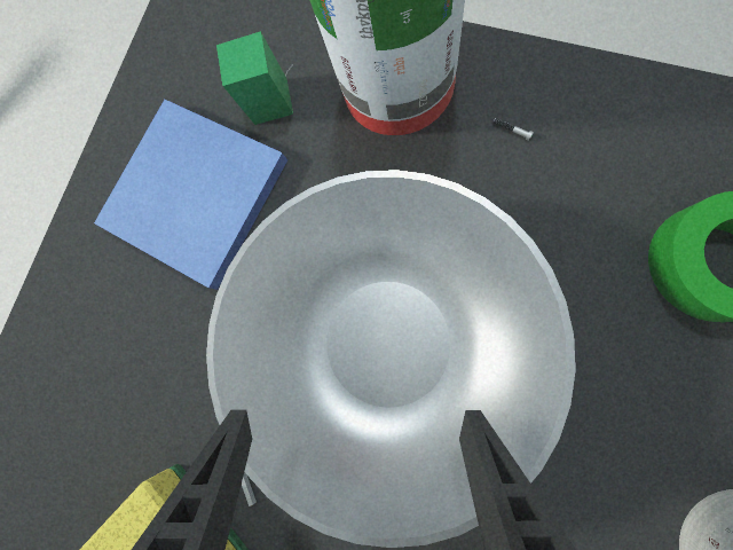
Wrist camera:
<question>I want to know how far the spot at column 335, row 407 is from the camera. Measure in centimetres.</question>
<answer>Around 19 cm</answer>
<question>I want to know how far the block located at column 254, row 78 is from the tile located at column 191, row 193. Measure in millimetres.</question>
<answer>Around 71 mm</answer>
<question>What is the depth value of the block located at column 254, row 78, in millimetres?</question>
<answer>Around 190 mm</answer>
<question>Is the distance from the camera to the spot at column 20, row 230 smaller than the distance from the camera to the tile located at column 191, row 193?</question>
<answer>Nope</answer>
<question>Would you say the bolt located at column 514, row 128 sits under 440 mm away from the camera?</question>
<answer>Yep</answer>
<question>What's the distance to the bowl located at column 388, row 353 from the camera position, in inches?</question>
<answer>Around 8 in</answer>
